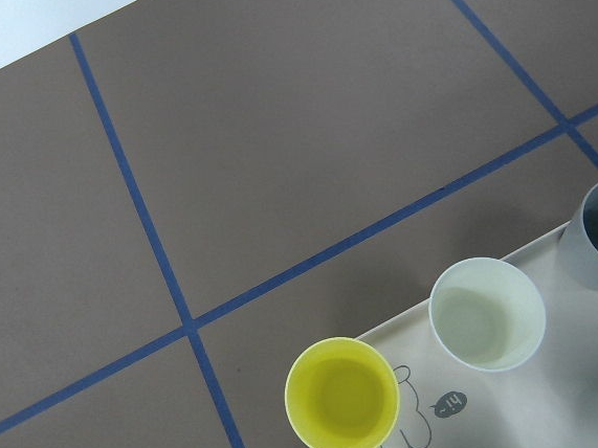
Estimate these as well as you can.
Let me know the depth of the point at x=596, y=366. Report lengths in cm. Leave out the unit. 37.8
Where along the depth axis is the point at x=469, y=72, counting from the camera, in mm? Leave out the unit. 492
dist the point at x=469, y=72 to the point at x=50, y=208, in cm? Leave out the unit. 45.4
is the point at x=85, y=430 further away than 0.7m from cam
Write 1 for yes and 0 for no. 0
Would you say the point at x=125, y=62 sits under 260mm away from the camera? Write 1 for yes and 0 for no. 0
